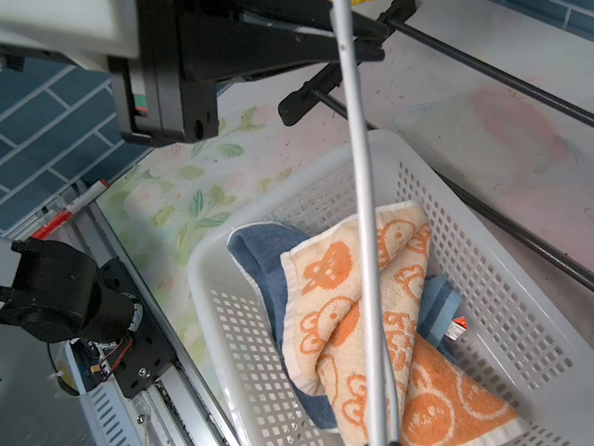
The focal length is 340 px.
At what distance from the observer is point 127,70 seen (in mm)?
150

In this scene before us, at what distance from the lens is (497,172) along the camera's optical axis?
41.8 centimetres

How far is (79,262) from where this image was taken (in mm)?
427

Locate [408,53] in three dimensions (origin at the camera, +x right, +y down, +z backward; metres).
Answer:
(0.194, -0.268, -0.586)

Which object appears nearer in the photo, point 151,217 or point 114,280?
point 114,280

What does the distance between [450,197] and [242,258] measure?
0.766 feet

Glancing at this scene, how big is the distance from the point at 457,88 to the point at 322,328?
41.6cm

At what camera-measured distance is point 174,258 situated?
21.83 inches

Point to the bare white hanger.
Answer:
(363, 199)

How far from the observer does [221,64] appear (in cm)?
15.1

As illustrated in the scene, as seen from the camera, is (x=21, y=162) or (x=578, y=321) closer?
(x=578, y=321)

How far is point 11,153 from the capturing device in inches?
25.83

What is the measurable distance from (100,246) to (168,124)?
0.533m

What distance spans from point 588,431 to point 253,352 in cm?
30.2

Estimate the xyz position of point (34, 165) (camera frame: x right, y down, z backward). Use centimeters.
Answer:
(-40.8, -8.0, -67.8)

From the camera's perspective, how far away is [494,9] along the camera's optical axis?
566 millimetres

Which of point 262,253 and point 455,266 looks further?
point 262,253

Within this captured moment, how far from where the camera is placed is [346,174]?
0.401 m
